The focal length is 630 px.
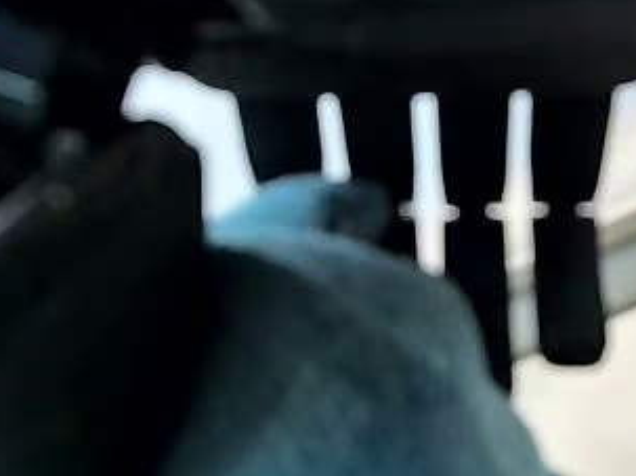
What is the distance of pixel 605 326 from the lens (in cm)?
11.2

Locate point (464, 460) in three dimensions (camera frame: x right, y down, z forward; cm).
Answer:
(1.5, 2.3, 6.5)

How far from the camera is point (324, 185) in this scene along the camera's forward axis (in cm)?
9.4

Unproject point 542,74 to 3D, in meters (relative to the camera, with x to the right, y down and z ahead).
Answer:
(0.028, -0.021, 0.075)

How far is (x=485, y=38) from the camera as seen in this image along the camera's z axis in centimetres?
6.4

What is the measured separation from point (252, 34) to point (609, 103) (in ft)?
0.213

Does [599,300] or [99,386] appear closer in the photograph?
[99,386]

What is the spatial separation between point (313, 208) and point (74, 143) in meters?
0.036

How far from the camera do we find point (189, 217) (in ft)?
0.214

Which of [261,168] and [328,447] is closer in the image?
[328,447]

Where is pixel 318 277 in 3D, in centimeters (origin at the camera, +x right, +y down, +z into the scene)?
(0.0, 0.4, 7.0)

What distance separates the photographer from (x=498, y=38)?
0.063 meters

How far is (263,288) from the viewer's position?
2.70 inches

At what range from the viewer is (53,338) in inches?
2.26

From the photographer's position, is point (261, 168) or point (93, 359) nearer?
point (93, 359)

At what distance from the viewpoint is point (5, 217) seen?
0.182ft

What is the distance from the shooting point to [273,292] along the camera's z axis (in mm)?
68

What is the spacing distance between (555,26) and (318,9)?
0.94 inches

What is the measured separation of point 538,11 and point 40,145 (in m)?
0.047
